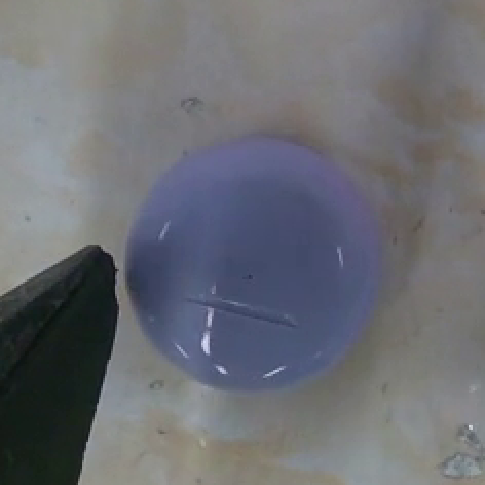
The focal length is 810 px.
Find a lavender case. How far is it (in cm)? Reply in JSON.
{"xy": [255, 262], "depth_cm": 14.7}
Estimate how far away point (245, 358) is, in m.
0.149
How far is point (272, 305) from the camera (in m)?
0.148
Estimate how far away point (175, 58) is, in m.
0.164
